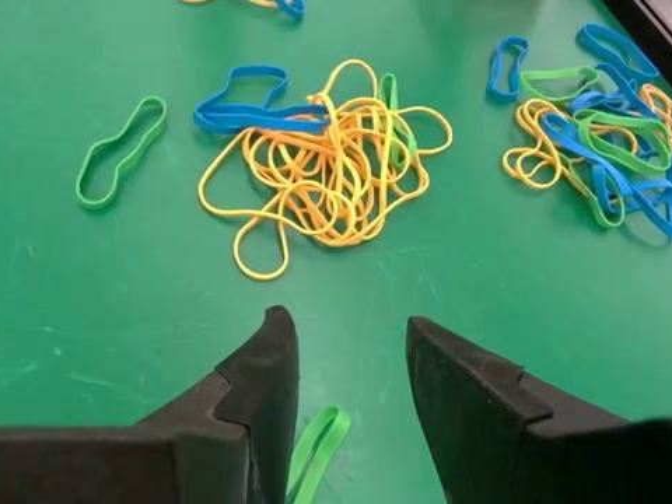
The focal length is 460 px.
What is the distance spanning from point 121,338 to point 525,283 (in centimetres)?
20.8

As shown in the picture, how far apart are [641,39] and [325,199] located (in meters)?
0.362

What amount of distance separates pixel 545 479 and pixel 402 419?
0.152 m

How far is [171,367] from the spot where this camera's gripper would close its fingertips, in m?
0.114

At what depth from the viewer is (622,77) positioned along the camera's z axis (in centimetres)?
36.7

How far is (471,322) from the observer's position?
23.5cm

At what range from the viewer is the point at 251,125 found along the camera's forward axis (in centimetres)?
25.5

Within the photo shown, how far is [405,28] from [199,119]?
0.193 m

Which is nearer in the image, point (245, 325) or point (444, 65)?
point (245, 325)

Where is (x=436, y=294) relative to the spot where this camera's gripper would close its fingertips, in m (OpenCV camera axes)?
(0.046, 0.003, 0.129)

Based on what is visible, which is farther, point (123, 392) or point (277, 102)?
point (277, 102)

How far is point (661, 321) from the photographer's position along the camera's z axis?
0.868 feet

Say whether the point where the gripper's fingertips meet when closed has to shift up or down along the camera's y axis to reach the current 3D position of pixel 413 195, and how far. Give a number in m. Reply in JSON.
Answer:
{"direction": "up", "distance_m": 0.052}

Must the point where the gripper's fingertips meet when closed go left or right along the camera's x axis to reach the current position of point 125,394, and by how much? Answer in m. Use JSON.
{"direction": "left", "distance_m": 0.091}

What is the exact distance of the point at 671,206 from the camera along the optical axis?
1.006 ft

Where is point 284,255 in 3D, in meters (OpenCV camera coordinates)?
(-0.026, 0.002, 0.228)

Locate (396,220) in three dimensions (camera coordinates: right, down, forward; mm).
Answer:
(34, -18, 257)

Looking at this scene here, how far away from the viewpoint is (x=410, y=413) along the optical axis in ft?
0.669

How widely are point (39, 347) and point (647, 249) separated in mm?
337

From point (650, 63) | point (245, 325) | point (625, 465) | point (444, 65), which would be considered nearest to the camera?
point (625, 465)

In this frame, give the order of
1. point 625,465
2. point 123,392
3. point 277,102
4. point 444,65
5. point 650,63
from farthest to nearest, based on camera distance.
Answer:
point 650,63 → point 444,65 → point 277,102 → point 123,392 → point 625,465

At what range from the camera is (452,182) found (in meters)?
0.282

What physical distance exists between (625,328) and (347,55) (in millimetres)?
245

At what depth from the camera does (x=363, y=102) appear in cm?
28.1

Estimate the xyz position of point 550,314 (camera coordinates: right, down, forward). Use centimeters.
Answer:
(11.5, 3.3, 24.9)

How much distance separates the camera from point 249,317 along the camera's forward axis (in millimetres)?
209

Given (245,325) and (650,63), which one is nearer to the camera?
(245,325)
